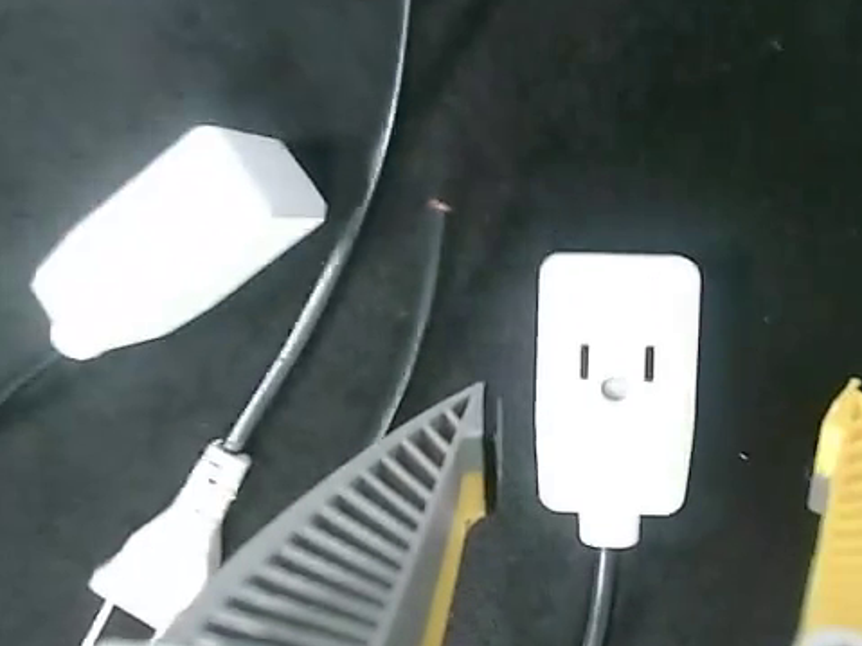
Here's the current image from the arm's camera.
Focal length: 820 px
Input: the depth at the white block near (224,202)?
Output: 14.0 cm.
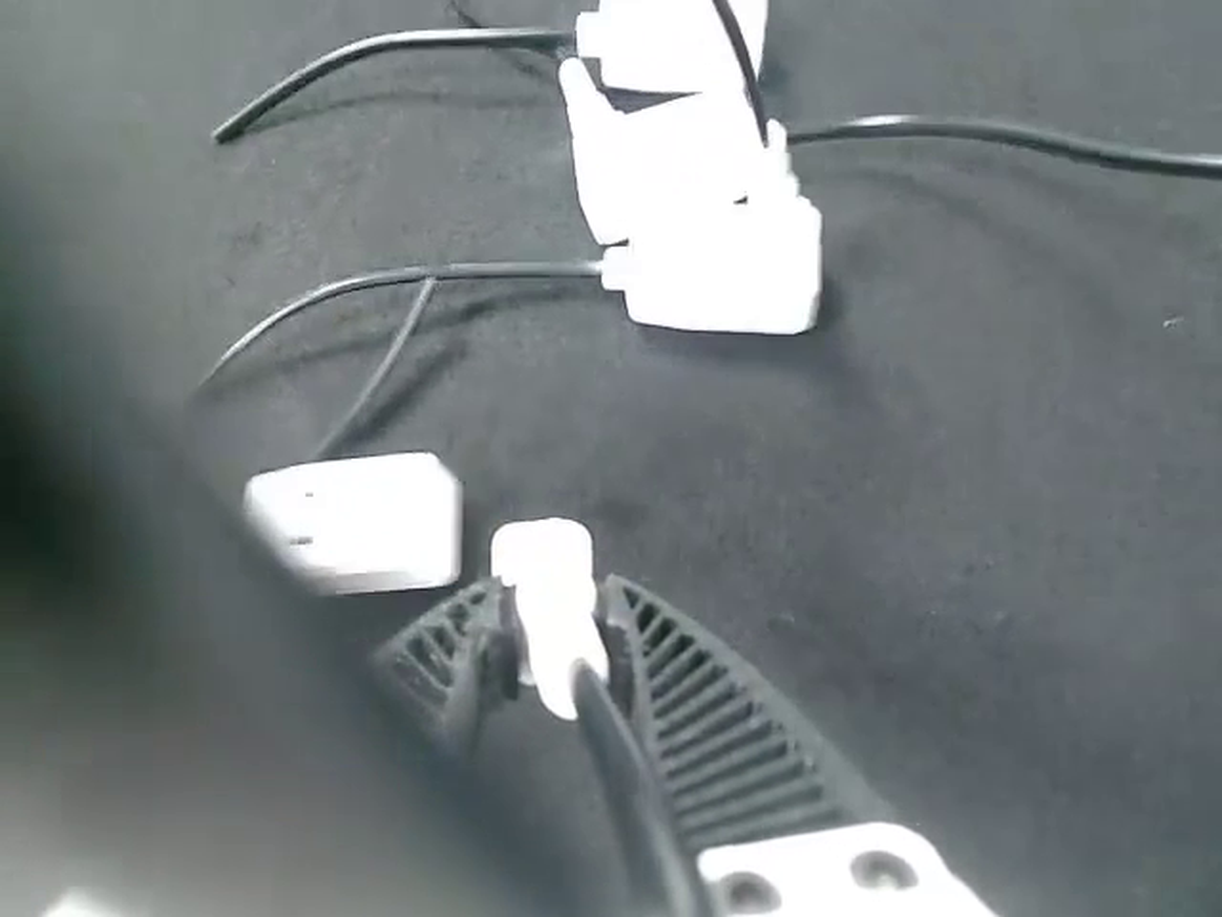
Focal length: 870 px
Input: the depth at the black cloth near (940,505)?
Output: 20.2 cm.
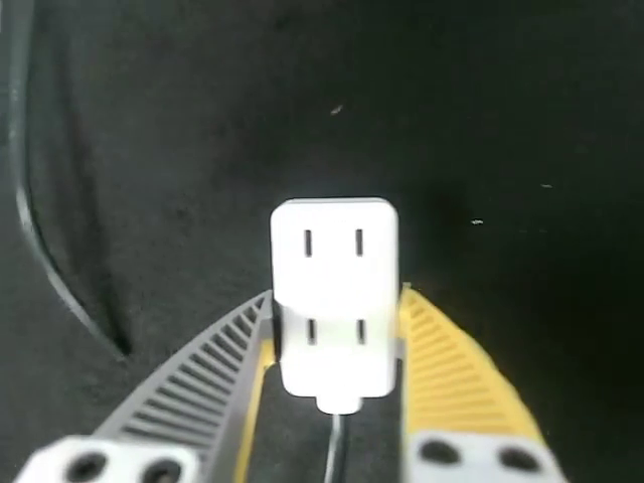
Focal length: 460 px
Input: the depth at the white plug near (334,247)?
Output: 11.7 cm.
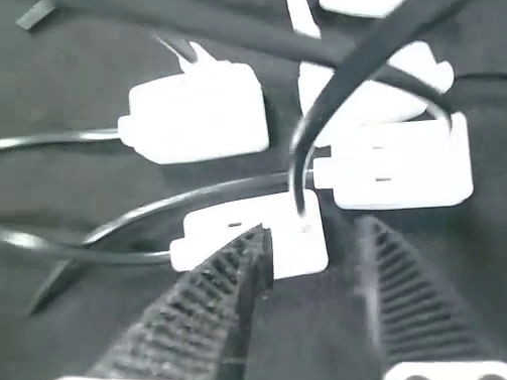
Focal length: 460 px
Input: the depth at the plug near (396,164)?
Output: 15.6 cm.
